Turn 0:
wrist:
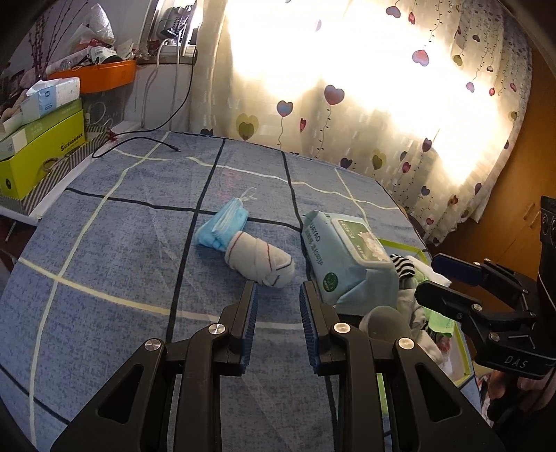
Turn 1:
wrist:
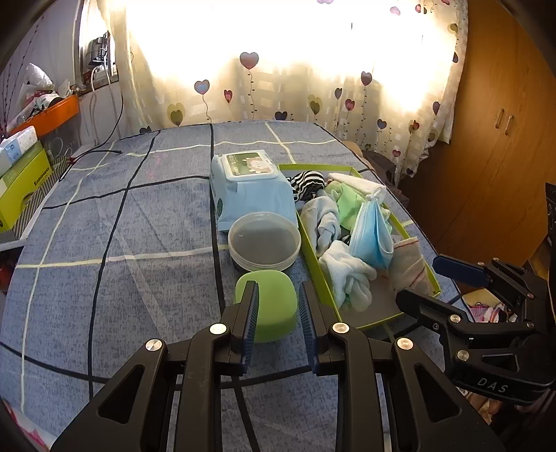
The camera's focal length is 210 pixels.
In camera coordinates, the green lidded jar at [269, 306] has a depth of 156 mm.
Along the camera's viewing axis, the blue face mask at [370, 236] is 213 mm out.
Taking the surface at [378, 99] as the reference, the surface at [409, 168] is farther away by 157 mm.
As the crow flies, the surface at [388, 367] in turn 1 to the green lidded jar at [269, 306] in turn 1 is 106 mm.
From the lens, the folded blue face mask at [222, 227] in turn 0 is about 246 mm away.
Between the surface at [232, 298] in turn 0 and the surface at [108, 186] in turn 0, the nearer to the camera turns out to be the surface at [232, 298] in turn 0.
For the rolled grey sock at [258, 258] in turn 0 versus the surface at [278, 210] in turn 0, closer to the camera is the rolled grey sock at [258, 258] in turn 0.
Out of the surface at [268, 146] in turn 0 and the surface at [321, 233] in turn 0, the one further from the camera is the surface at [268, 146] in turn 0.
